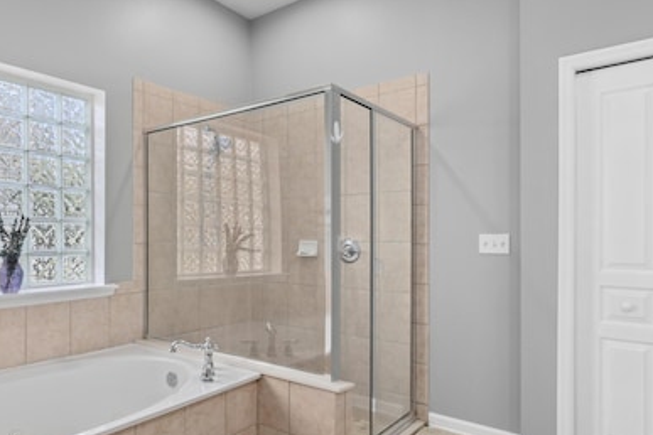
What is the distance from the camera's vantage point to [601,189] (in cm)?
239

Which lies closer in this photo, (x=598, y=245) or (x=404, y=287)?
(x=598, y=245)

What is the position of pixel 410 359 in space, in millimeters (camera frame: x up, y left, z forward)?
(-866, -490, 2900)

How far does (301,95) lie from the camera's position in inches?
88.7

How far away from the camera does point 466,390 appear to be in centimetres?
276

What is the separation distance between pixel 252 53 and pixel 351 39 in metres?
0.89

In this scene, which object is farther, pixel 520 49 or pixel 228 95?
pixel 228 95

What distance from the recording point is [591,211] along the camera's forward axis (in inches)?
94.2

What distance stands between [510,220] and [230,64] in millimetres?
2206

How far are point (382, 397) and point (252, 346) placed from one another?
775mm

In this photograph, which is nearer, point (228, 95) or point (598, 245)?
point (598, 245)

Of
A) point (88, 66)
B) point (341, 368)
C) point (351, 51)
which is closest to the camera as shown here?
point (341, 368)

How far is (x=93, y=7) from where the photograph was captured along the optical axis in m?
2.60

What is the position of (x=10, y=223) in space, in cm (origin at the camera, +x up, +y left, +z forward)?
(-3, 161, 223)

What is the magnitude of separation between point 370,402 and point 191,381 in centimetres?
93

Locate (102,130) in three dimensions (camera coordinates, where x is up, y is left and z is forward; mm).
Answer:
(491, 1280, 2590)

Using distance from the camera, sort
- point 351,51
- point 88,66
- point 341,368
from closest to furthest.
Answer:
point 341,368 → point 88,66 → point 351,51

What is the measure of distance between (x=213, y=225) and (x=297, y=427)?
113 cm

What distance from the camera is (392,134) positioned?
9.03 ft

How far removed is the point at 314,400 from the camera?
6.69 feet

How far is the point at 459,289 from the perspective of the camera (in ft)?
9.24

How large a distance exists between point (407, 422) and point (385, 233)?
1.13 m

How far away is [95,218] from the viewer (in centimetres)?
257
